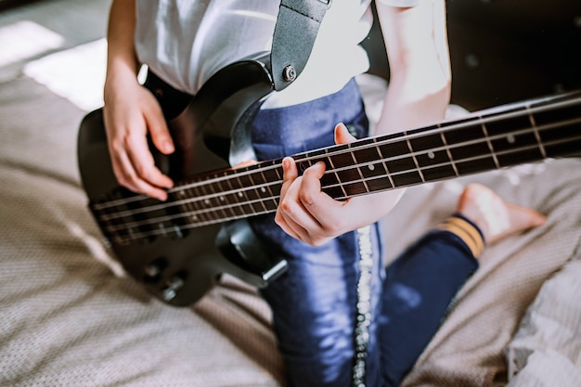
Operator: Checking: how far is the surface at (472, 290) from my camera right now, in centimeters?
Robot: 117.1 centimeters
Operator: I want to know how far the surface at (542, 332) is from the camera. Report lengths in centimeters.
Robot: 102.0 centimeters
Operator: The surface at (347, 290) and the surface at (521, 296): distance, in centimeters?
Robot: 25.4 centimeters
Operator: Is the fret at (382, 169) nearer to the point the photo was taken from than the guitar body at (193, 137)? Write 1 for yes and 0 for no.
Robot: 1
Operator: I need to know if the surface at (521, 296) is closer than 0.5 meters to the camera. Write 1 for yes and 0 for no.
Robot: 0
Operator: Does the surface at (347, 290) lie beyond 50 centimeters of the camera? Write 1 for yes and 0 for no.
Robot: 1
